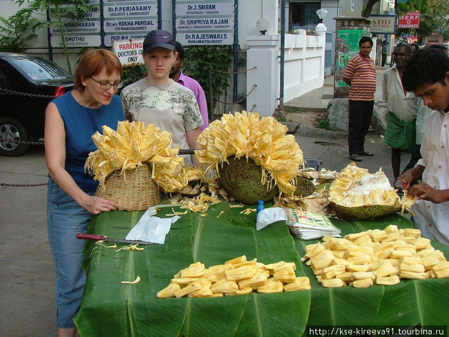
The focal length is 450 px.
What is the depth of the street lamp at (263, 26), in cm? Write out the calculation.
Endpoints: (262, 18), (262, 35)
Real span ≈ 34.9 cm
Apparent span = 35 - 18 = 17 px
Distance from the camera = focal length · real span / apparent span = 450 · 34.9 / 17 = 923.8 cm
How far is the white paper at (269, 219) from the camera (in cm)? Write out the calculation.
Endpoints: (256, 221), (285, 211)
Real span ≈ 15.8 cm
Apparent span = √((285 - 256)² + (221 - 211)²) = 31 px
Distance from the camera = focal length · real span / apparent span = 450 · 15.8 / 31 = 229.4 cm
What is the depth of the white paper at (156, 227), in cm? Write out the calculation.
Endpoints: (125, 238), (179, 216)
Real span ≈ 29.3 cm
Apparent span = √((179 - 125)² + (238 - 216)²) = 58 px
Distance from the camera = focal length · real span / apparent span = 450 · 29.3 / 58 = 227.3 cm
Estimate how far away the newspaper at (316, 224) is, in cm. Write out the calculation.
Endpoints: (286, 221), (341, 233)
Real span ≈ 28.1 cm
Apparent span = √((341 - 286)² + (233 - 221)²) = 56 px
Distance from the camera = focal length · real span / apparent span = 450 · 28.1 / 56 = 225.8 cm
